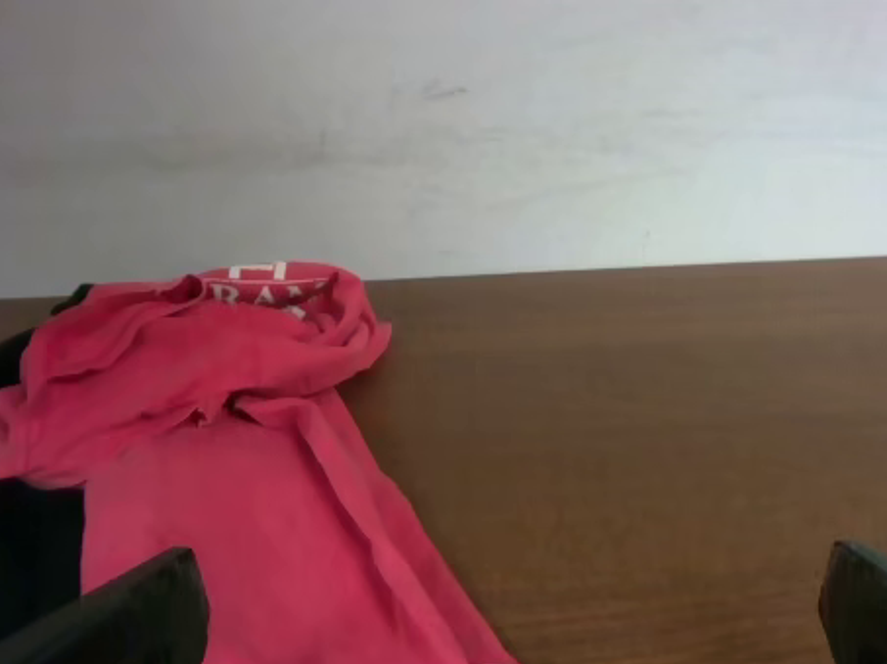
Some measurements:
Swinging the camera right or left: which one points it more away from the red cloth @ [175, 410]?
Right
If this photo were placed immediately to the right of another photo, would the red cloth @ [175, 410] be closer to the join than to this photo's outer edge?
Yes
